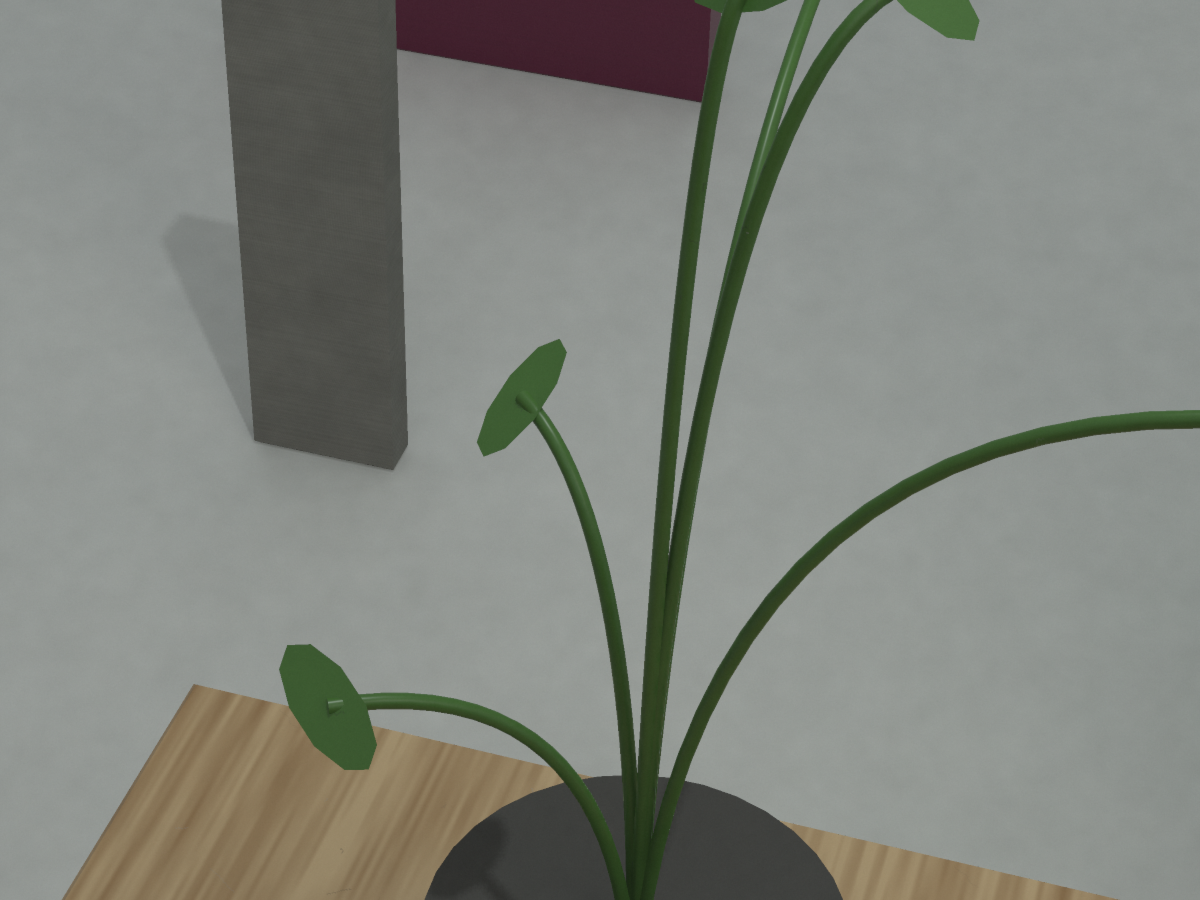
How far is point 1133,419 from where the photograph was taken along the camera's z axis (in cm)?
56.2

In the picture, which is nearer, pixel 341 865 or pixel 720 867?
pixel 720 867

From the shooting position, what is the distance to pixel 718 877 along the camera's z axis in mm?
728

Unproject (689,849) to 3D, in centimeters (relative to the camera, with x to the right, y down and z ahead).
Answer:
(2.5, 11.1, 73.6)

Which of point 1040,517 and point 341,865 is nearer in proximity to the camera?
point 341,865

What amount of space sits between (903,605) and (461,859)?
1.45 metres

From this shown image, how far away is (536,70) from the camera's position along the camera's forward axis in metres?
2.79

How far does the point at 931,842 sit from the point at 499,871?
4.138 feet

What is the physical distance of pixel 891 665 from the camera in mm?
2095

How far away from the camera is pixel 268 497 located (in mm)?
2239

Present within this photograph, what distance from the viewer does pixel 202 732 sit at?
3.002 ft

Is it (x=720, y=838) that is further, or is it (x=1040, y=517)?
(x=1040, y=517)

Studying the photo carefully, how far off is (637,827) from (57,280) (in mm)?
1885

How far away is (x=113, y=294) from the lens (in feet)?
8.09

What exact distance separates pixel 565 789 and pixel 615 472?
1525 millimetres

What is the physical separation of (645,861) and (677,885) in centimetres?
3.5

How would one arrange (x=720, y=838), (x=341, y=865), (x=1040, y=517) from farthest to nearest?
(x=1040, y=517) > (x=341, y=865) > (x=720, y=838)

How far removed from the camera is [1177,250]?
2562mm

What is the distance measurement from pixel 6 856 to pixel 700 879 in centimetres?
128.6

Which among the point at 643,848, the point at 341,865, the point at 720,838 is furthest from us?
the point at 341,865

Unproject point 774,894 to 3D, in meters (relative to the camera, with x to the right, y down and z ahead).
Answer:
(0.048, 0.122, 0.724)

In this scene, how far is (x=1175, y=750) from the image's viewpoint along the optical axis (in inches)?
79.85

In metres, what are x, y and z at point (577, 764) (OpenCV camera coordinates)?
(-0.017, 0.238, 2.002)
